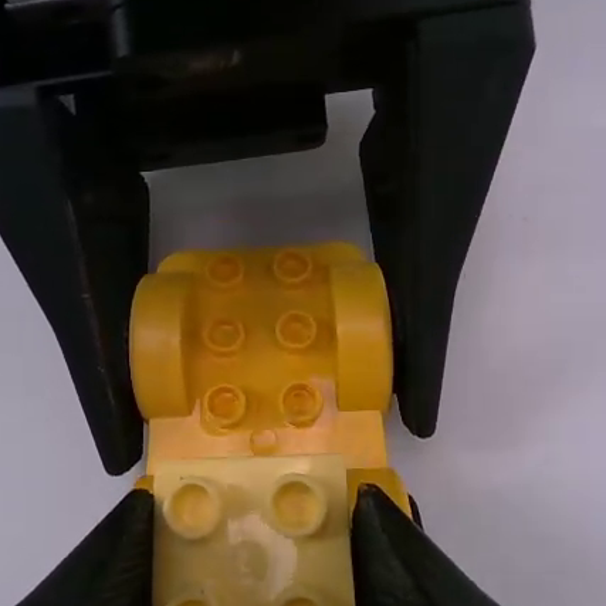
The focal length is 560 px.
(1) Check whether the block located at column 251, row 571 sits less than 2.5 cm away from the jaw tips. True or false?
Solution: True.
